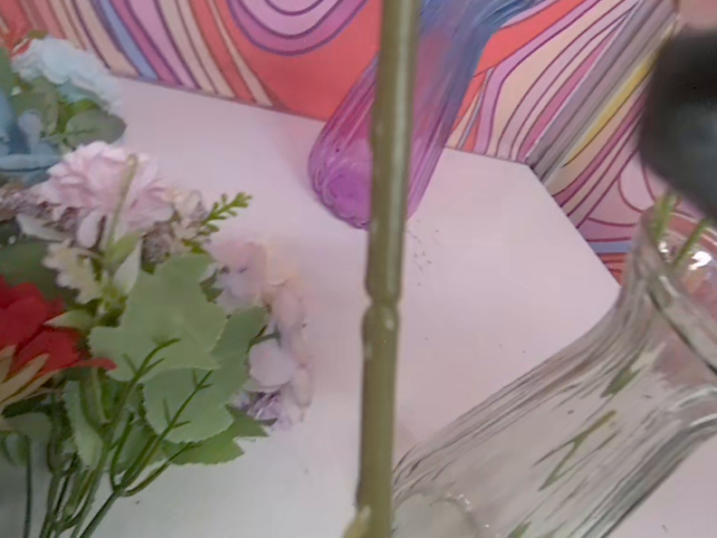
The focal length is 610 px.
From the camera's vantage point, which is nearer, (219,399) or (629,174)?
(219,399)

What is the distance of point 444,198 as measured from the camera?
658 millimetres

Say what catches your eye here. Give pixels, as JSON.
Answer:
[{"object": "clear ribbed glass vase", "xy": [616, 441]}]

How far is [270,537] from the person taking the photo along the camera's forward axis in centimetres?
30.8

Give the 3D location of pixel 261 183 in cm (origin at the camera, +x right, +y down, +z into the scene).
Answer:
(-8.1, -6.5, 51.7)

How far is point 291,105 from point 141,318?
0.491 meters

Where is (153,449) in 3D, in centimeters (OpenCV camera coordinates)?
(-8.4, 7.0, 24.6)

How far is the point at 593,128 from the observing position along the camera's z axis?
835mm

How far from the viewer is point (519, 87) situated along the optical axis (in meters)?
0.788

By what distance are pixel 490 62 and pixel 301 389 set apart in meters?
0.574

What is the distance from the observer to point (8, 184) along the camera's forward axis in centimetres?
24.8

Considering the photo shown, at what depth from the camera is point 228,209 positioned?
22.9 cm

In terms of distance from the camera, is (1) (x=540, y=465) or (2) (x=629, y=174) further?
(2) (x=629, y=174)

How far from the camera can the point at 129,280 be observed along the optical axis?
199mm

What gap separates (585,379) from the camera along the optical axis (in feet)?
0.826

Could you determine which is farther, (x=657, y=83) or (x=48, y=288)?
(x=48, y=288)

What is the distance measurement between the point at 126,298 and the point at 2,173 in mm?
98

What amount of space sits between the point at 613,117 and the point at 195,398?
73.0 centimetres
